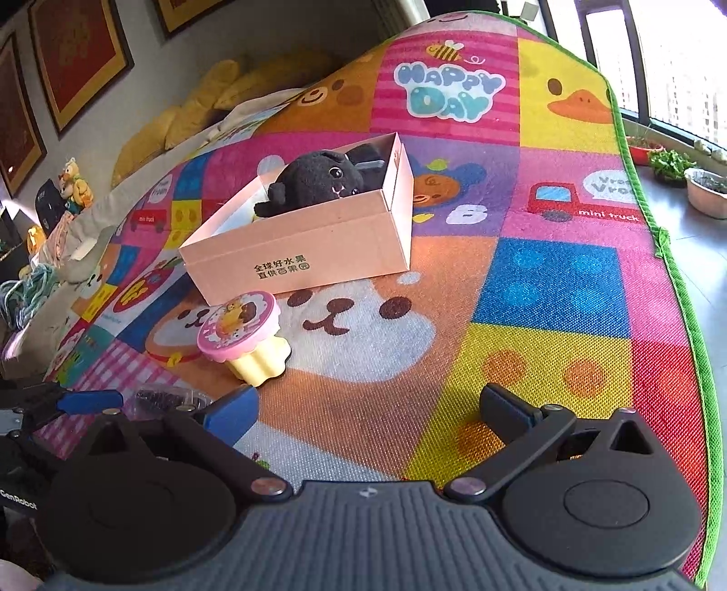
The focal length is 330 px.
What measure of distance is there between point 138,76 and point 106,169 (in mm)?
487

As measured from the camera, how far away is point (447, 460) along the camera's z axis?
0.430 ft

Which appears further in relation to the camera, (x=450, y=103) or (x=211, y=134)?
(x=211, y=134)

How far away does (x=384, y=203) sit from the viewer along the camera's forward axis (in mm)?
219

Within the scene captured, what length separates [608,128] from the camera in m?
0.30

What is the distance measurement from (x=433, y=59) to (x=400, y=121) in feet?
0.37

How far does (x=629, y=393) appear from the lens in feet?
0.39

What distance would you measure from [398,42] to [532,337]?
477 mm

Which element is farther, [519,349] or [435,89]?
[435,89]

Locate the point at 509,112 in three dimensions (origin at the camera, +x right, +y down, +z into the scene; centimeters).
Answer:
(18.2, -24.8, 35.6)

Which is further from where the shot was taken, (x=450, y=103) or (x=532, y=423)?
(x=450, y=103)

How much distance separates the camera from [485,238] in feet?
0.84

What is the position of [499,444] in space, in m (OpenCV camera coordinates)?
(0.056, 0.059, 0.128)

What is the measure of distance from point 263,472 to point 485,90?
0.47 meters

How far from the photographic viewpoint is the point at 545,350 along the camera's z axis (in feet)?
0.52

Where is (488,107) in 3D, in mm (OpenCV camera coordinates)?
(156, -255, 363)

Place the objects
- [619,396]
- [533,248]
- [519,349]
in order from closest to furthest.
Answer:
[619,396]
[519,349]
[533,248]

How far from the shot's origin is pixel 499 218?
275 mm

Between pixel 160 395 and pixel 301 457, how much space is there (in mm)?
123

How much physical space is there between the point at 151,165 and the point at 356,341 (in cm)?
130.1

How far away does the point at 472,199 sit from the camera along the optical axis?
0.32 metres

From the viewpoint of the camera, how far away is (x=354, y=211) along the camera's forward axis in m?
0.23

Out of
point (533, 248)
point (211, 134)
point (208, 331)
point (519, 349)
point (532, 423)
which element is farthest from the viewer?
point (211, 134)
